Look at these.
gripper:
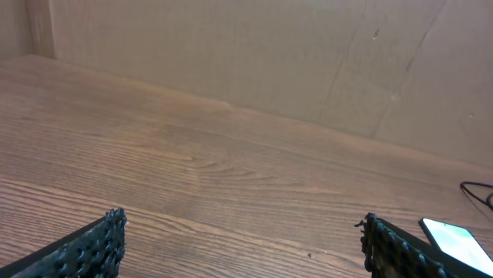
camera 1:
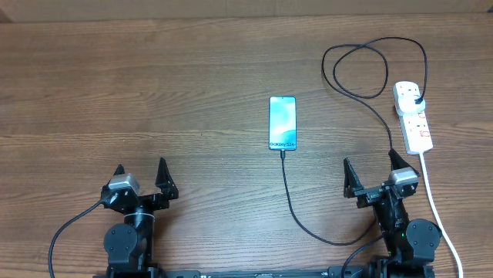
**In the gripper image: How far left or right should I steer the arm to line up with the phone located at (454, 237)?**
11.8 inches to the right

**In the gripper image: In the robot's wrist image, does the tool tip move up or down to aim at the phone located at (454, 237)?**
down

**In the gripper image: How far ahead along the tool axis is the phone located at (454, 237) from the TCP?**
roughly 7.4 inches

